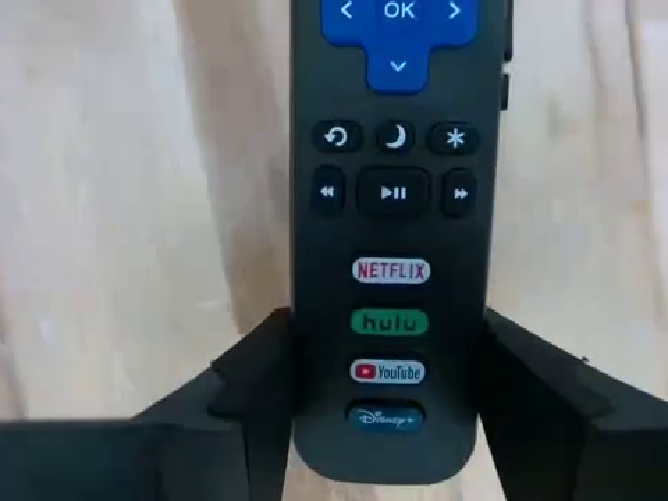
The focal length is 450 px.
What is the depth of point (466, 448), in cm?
9.3
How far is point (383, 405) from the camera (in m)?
0.092
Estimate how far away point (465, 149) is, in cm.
8.2
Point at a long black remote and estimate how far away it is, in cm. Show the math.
Pixel: (401, 81)
Edge pixels: (292, 240), (488, 242)
Apparent size = sqrt((488 - 292)**2 + (242 - 240)**2) = 196 px
Physical size ~ 3.8 cm
Distance = focal length * physical size / apparent size = 450 * 3.8 / 196 = 8.7 cm
